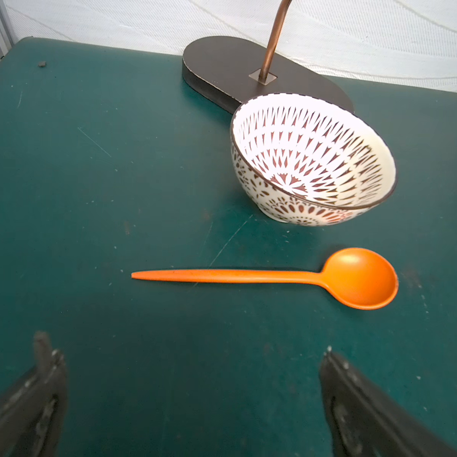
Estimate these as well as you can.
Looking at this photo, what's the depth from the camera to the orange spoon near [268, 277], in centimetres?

The depth is 17.4 cm.

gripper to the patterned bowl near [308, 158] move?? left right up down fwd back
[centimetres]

9.6 cm to the right, 3.5 cm up and 15.2 cm forward to get there.

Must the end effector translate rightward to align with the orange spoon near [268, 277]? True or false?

True.

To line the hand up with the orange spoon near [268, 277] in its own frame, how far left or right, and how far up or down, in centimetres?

The alignment correction needed for the orange spoon near [268, 277] in the tool frame is 5.0 cm to the right and 2.2 cm down.

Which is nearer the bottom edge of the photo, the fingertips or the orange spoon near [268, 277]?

The fingertips are closer to the bottom edge than the orange spoon near [268, 277].

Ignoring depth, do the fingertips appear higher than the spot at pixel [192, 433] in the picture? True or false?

True.

